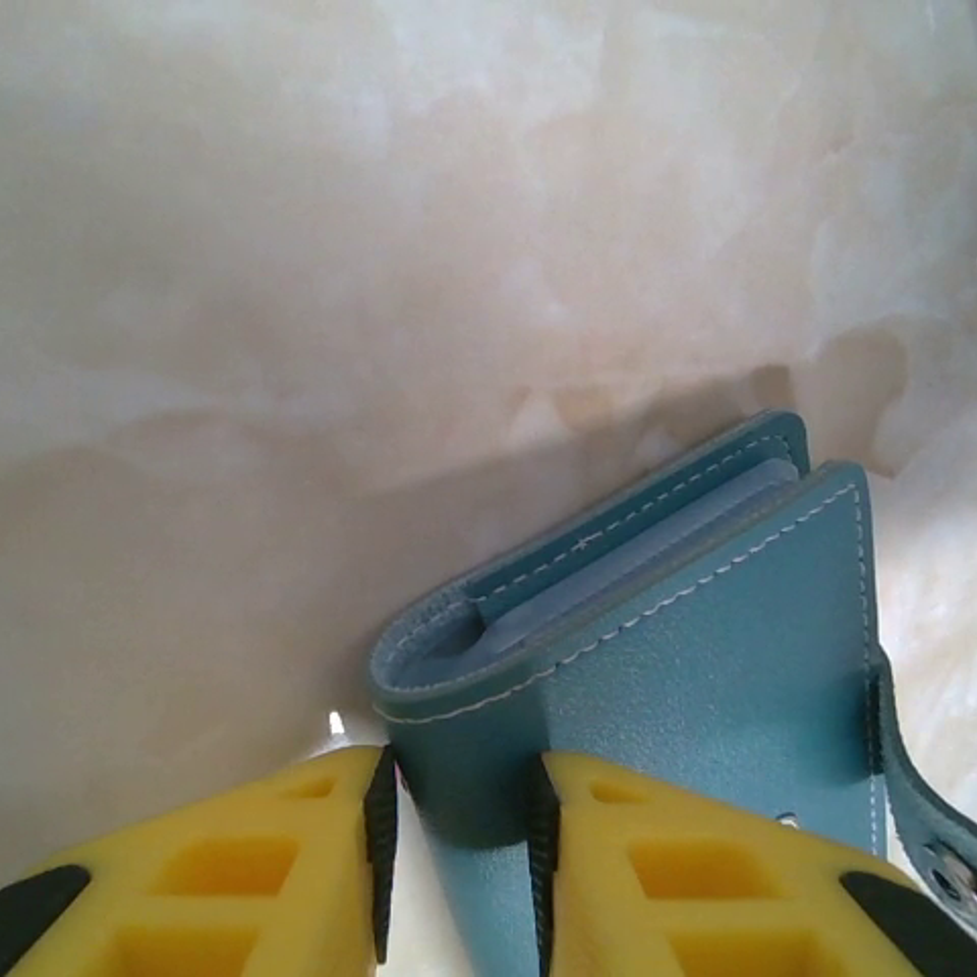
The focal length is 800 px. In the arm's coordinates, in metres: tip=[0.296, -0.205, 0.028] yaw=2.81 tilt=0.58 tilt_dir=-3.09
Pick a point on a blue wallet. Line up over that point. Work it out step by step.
Blue wallet: at (678, 636)
Going straight down, the gripper lands at: (465, 787)
Error right in the picture ≈ 0.026 m
Error up in the picture ≈ 0.016 m
Picture right, in the arm's axes = (cos(yaw), sin(yaw)) = (cos(2.81), sin(2.81)) = (-0.946, 0.326)
Picture up, in the arm's axes = (-sin(yaw), cos(yaw)) = (-0.326, -0.946)
Move = error right × picture right + error up × picture up = 0.026 × (-0.946, 0.326) + 0.016 × (-0.326, -0.946) = (-0.030, -0.007) m
Target = tip + move = (0.296, -0.205) + (-0.030, -0.007) = (0.266, -0.212) m
Length of the move = √((-0.030)² + (-0.007)²) = 0.031 m
Lined up already (within 0.02 m)? 0.031 ≥ 0.02, so no
